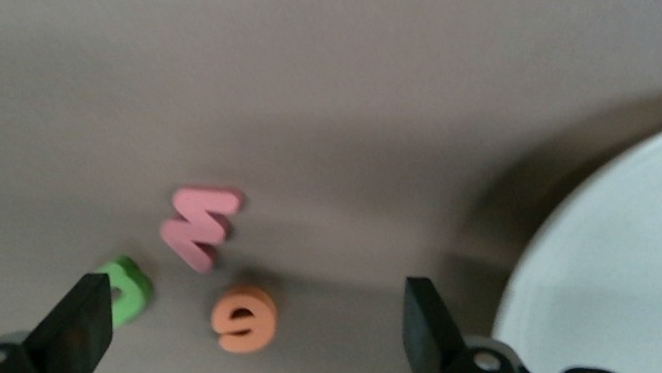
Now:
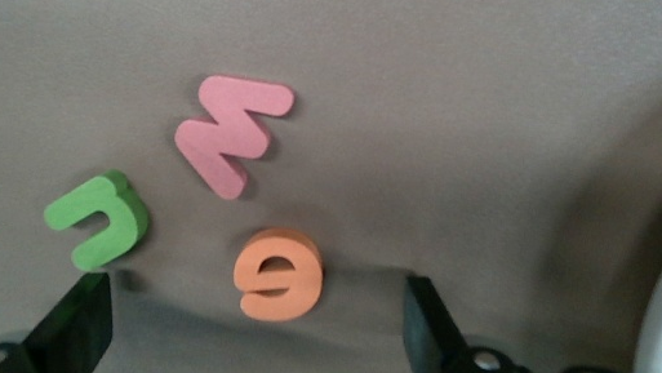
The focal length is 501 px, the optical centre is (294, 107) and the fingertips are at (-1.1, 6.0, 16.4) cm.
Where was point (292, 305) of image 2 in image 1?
[256, 340]
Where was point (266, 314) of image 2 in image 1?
[238, 348]
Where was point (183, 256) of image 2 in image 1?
[176, 313]
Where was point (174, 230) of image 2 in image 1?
[167, 297]
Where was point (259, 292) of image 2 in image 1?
[231, 333]
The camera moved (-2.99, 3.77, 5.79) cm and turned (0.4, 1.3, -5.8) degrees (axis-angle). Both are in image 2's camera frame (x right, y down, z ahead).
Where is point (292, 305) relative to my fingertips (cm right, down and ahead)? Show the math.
In image 1: (256, 340)
Lens distortion: small
With the camera's turn undone = (256, 340) rotated by (-0.4, -1.3, 5.8) degrees = (221, 339)
Disparity in x = 221 − 292 = -71 px
Pixels from centre = 221 − 294 = -73 px
Depth = (focal length × move right − pixels from centre × move ahead) / disparity = (501 × (-2.99) − (-73) × 5.79) / (-71) = (-1497.99 − (-422.67)) / (-71) = -1075.32 / (-71) = 15.1 cm
Right of the camera = (x − centre x) × depth / focal length = (292 − 294) × 15.1 / 501 = -0.1 cm
Down from the camera = (y − centre y) × depth / focal length = (305 − 107) × 15.1 / 501 = 6.0 cm
From the fingertips = (right, down, depth) − fingertips = (-0.1, 6.0, 15.1) − (-1.1, 6.0, 16.4) = (1.0, 0.0, -1.3) cm
Is that point where the fingertips would close? yes
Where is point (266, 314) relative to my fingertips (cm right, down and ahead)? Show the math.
In image 1: (238, 348)
Lens distortion: small
With the camera's turn undone = (238, 348) rotated by (-0.4, -1.3, 5.8) degrees = (202, 346)
Disparity in x = 202 − 266 = -64 px
Pixels from centre = 202 − 294 = -92 px
Depth = (focal length × move right − pixels from centre × move ahead) / disparity = (501 × (-2.99) − (-92) × 5.79) / (-64) = (-1497.99 − (-532.68)) / (-64) = -965.31 / (-64) = 15.1 cm
Right of the camera = (x − centre x) × depth / focal length = (266 − 294) × 15.1 / 501 = -0.8 cm
Down from the camera = (y − centre y) × depth / focal length = (314 − 107) × 15.1 / 501 = 6.2 cm
From the fingertips = (right, down, depth) − fingertips = (-0.8, 6.2, 15.1) − (-1.1, 6.0, 16.4) = (0.3, 0.2, -1.3) cm
Is that point where the fingertips would close? yes
